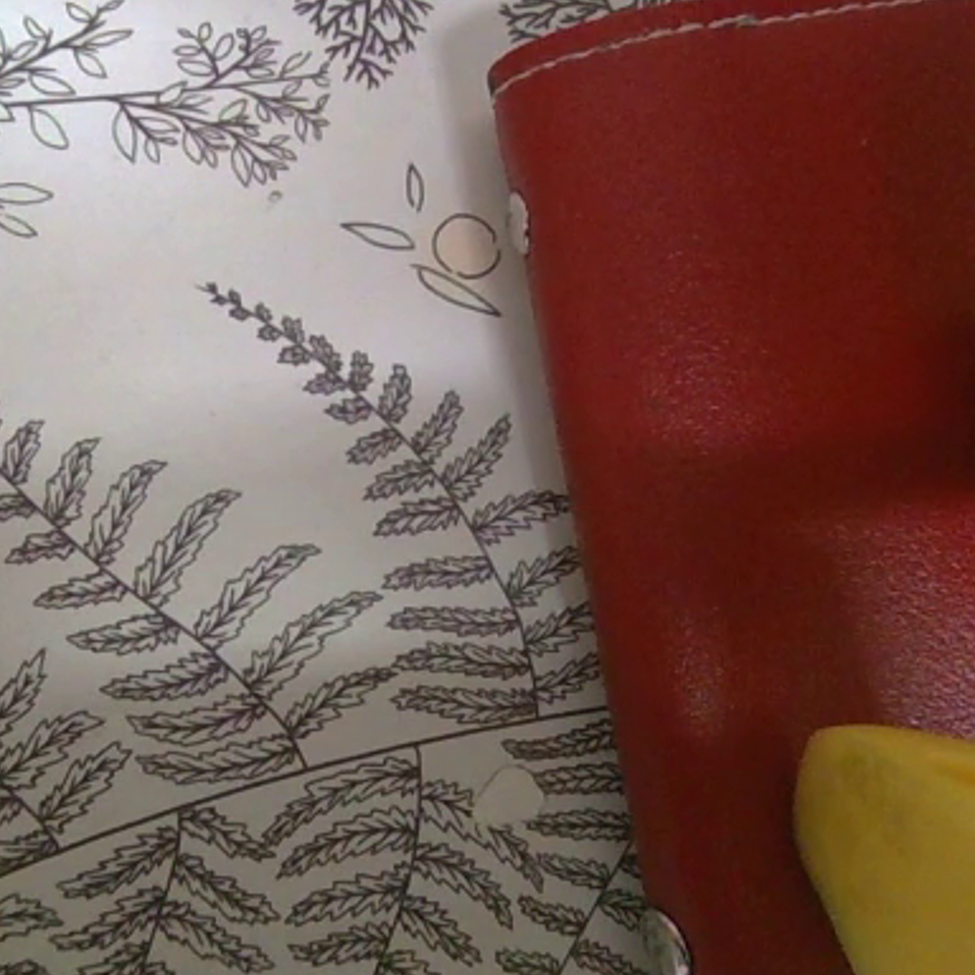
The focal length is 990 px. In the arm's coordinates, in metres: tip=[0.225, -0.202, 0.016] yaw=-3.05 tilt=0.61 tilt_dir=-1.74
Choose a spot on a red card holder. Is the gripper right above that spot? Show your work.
Red card holder: at (801, 199)
Spot straight below the gripper: (368, 752)
Error right in the picture ≈ 0.039 m
Error up in the picture ≈ 0.053 m
Picture right, in the arm's axes = (cos(yaw), sin(yaw)) = (cos(-3.05), sin(-3.05)) = (-0.996, -0.091)
Picture up, in the arm's axes = (-sin(yaw), cos(yaw)) = (0.091, -0.996)
Move = error right × picture right + error up × picture up = 0.039 × (-0.996, -0.091) + 0.053 × (0.091, -0.996) = (-0.034, -0.056) m
New position = tip + move = (0.225, -0.202) + (-0.034, -0.056) = (0.191, -0.258) m
Distance to move = √((-0.034)² + (-0.056)²) = 0.066 m
Lined up (within 0.02 m)? 0.066 ≥ 0.02, so no
